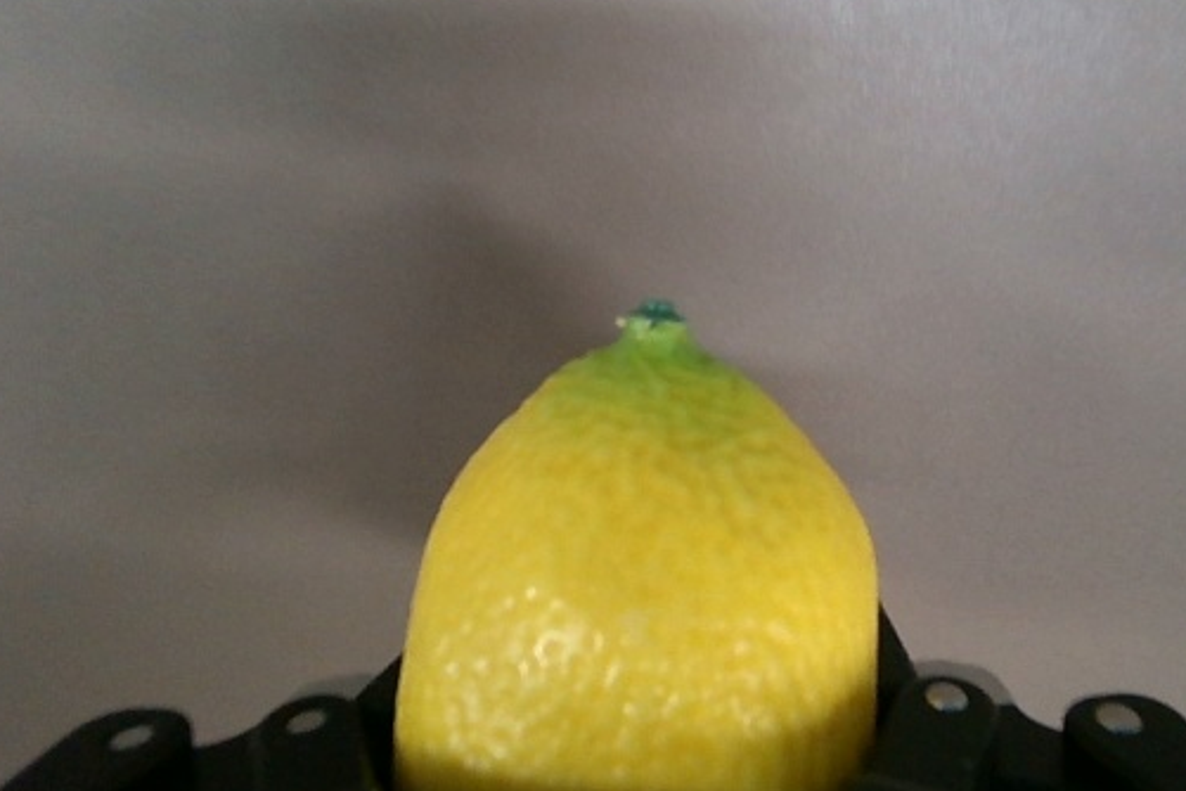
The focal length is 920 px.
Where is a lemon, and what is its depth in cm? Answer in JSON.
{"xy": [642, 640], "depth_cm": 8.9}
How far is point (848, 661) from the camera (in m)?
0.103
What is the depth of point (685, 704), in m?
0.089
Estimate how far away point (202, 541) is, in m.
0.236
